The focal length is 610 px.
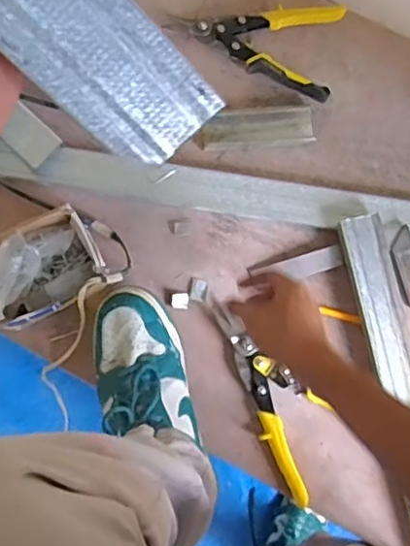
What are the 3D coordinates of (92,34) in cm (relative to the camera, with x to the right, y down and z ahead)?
(-4.3, -9.1, 22.2)

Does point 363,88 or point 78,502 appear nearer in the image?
point 78,502

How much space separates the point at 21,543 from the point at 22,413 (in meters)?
1.270

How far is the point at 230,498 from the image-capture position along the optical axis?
1.420 m

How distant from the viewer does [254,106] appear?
79.7 cm

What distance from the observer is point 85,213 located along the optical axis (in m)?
0.775

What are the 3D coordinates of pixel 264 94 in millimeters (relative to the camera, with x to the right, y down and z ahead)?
(81, -240, 799)

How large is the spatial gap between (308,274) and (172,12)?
41.2 cm

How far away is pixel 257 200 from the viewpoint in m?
0.767

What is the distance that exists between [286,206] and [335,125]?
136mm

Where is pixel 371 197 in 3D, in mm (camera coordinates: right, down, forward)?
(212, -98, 775)

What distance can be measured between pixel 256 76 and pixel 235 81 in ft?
0.093

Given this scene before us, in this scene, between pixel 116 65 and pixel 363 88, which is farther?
pixel 363 88

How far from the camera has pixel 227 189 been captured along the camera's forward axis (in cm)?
76.9

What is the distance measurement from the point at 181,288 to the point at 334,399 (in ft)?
0.961

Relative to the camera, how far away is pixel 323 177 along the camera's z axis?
0.801 meters

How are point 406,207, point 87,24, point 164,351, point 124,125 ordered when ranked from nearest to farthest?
point 87,24 < point 124,125 < point 164,351 < point 406,207

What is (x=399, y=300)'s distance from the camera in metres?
0.757

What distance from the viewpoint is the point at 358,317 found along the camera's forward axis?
0.757 metres

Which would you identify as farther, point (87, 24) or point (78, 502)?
point (78, 502)

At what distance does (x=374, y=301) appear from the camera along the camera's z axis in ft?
2.434

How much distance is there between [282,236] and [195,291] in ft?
0.430

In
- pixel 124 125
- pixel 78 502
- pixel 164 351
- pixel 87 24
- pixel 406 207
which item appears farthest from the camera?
pixel 406 207
